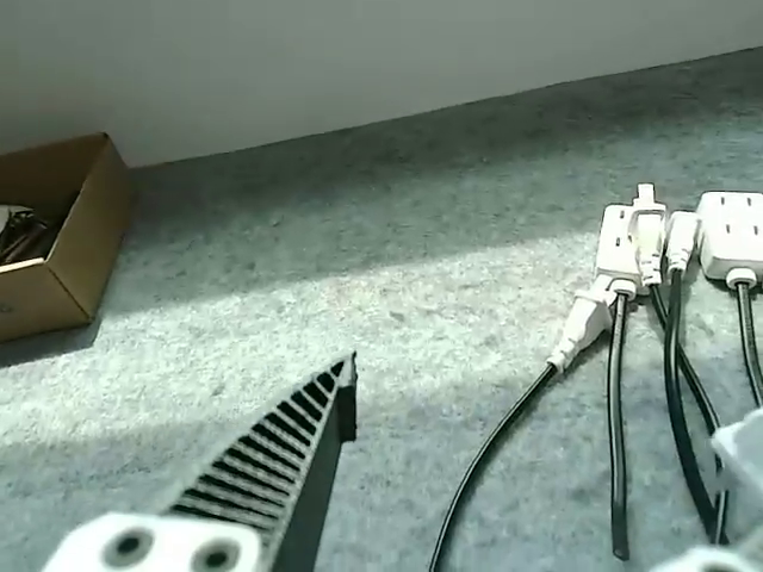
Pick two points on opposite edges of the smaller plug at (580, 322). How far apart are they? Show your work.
True span ≈ 1.7 cm
Endpoints: (567, 317), (602, 332)
Span in the image = √((602 − 567)² + (332 − 317)²) = 38 px
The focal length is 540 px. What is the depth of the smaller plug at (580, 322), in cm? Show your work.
Depth = focal length × true span / span in the image = 540 × 1.7 / 38 = 24.2 cm
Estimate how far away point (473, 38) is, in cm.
40.2
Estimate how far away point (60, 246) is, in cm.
30.6
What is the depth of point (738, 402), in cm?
21.5
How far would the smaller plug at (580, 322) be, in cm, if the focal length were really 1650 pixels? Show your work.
Depth = focal length × true span / span in the image = 1650 × 1.7 / 38 = 73.8 cm
